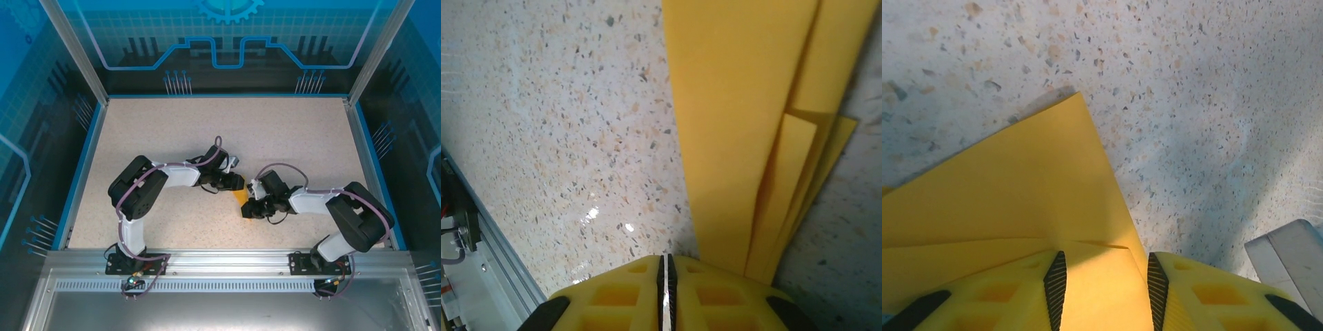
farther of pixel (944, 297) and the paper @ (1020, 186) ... The paper @ (1020, 186).
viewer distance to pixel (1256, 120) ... 19cm.
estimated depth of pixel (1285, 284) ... 8cm.
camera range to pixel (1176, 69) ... 13cm.
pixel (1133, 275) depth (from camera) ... 12cm.
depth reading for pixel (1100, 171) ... 10cm.
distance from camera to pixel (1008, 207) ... 8cm.
